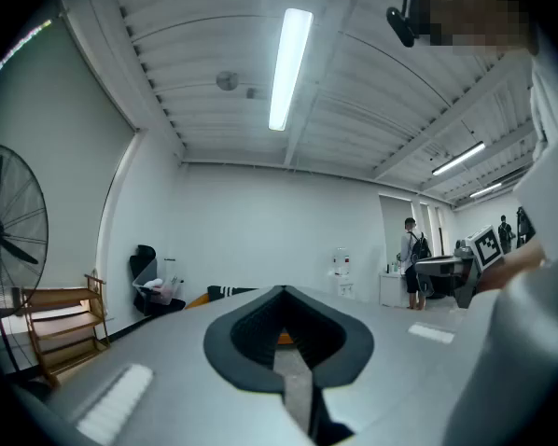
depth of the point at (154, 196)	168 cm.
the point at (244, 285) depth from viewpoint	206 cm.
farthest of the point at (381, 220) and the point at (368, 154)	The point at (381, 220).
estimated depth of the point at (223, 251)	213 cm.
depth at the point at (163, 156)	172 cm.
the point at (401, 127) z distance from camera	138 cm.
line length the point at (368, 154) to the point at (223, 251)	305 cm.
